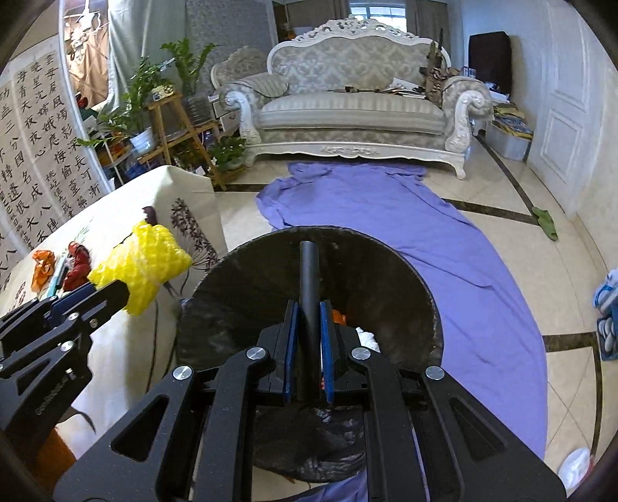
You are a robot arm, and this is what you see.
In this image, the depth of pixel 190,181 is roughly 0.44 m.
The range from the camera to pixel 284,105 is 1.39 m.
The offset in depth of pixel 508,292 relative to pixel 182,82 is -0.31 m.
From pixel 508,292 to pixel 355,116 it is 1.27 m.
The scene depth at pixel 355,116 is 1.29 m.
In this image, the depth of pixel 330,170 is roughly 1.51 m.
